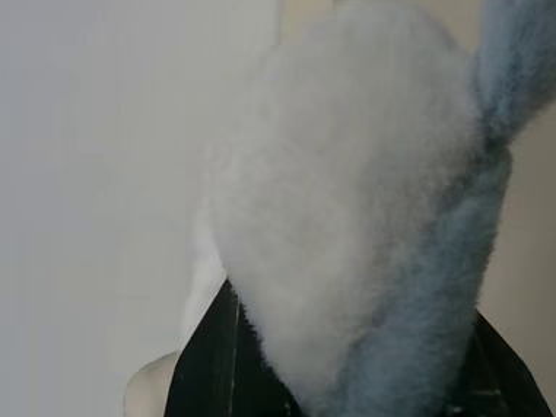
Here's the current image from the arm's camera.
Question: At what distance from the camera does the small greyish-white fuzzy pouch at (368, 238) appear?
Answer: Around 61 mm.

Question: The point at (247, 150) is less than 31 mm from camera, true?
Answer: No.

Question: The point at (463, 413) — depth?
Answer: Roughly 59 mm.

